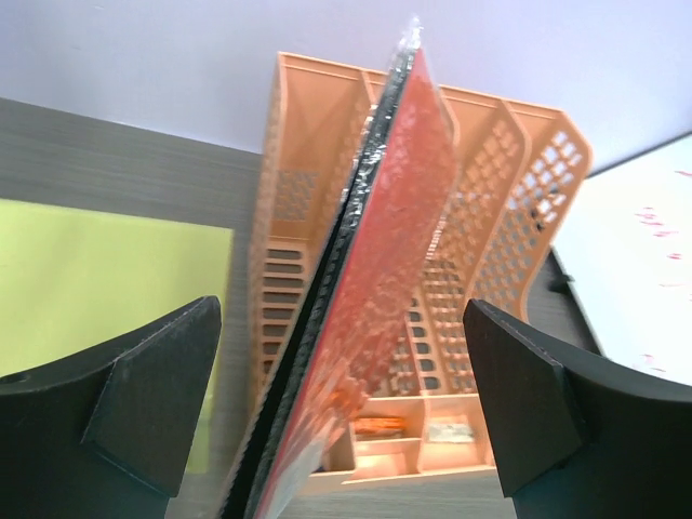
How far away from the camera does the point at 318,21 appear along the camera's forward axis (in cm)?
55.3

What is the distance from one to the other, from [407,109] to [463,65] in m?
0.51

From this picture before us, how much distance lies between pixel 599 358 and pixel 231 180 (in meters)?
0.62

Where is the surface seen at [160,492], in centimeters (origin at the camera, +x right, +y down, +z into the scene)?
(-4.7, 5.9, 10.5)

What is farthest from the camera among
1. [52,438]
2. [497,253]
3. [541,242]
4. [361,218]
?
[497,253]

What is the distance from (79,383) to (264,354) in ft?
1.39

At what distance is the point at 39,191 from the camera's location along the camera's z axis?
1.784 feet

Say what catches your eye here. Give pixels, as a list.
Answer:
- red notebook [389, 270]

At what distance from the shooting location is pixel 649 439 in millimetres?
59

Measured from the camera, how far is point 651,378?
0.268ft

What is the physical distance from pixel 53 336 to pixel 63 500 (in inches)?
8.90

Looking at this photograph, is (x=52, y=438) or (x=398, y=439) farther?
(x=398, y=439)

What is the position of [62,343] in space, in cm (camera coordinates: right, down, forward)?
(-17.5, 5.2, 25.7)

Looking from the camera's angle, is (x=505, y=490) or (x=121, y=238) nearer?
(x=505, y=490)

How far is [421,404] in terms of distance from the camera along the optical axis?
0.41 m

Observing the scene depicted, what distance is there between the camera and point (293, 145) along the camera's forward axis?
0.46 meters

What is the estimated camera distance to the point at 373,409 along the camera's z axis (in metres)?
0.42

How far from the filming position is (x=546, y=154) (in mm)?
509
